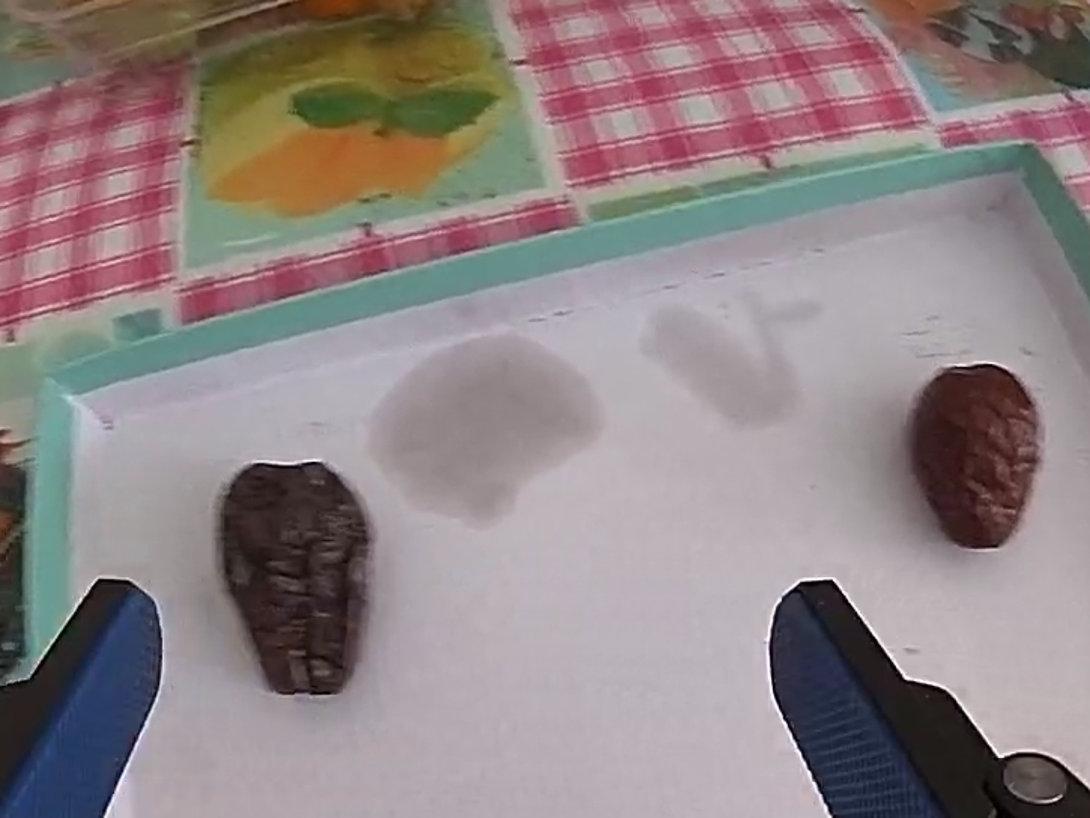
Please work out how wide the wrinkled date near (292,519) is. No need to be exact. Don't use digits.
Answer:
thirty-three millimetres
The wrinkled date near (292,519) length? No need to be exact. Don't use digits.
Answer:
fifty-three millimetres
